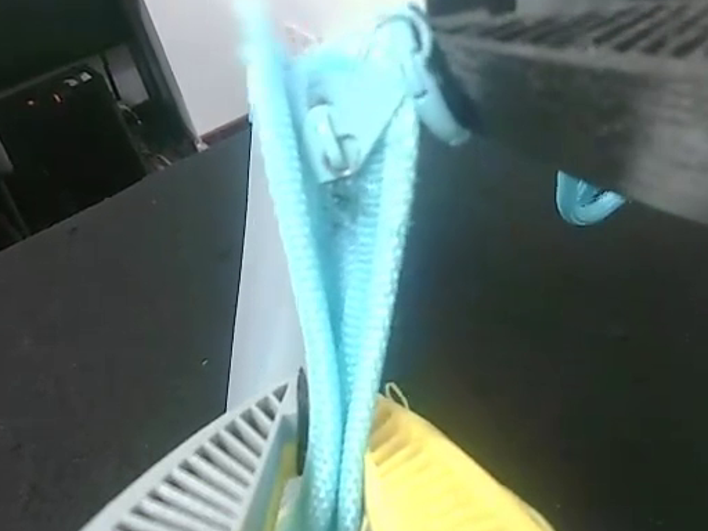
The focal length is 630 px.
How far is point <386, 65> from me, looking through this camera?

about 11.6cm

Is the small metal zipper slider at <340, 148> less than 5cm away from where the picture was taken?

nope

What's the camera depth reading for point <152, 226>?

about 41.1cm

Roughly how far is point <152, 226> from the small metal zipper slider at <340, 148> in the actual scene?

about 32.1cm

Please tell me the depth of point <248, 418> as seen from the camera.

about 11.6cm

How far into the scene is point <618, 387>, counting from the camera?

about 26.9cm

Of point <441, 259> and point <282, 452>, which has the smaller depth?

point <282, 452>

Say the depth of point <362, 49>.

about 11.8cm

